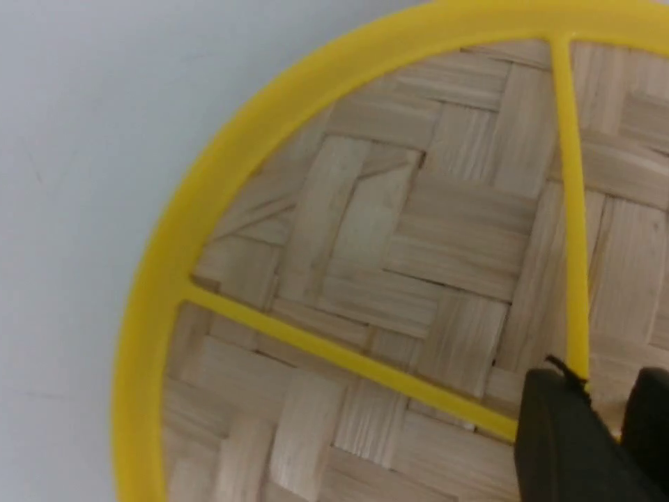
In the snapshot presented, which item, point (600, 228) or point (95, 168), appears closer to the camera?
point (600, 228)

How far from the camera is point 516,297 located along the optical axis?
0.152 m

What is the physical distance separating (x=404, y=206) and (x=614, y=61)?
71 millimetres

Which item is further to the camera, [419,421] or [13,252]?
[13,252]

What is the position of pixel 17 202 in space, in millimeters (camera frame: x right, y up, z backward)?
(-108, 16, -219)

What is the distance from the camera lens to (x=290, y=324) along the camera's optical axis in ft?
0.537

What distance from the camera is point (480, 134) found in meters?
0.168

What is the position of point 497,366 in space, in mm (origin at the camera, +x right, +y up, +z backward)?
(39, -27, -149)

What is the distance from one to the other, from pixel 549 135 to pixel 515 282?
41 millimetres

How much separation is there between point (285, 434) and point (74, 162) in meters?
0.123

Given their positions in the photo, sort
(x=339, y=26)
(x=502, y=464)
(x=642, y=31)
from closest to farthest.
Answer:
(x=502, y=464) < (x=642, y=31) < (x=339, y=26)

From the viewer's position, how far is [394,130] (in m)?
0.172

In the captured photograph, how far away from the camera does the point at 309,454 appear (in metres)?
0.155

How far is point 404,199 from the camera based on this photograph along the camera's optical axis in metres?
0.166

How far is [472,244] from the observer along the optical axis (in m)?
0.158

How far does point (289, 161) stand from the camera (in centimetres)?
17.6

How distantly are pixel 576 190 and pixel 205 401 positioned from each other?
110mm

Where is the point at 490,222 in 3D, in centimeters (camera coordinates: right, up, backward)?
(4.0, 0.7, -15.9)

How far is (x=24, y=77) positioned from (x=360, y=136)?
0.130 m

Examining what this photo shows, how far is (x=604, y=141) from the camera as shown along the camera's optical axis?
0.533ft

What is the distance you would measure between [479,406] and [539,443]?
0.047 m

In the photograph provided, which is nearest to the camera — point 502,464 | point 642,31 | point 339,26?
point 502,464

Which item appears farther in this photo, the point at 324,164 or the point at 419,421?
the point at 324,164
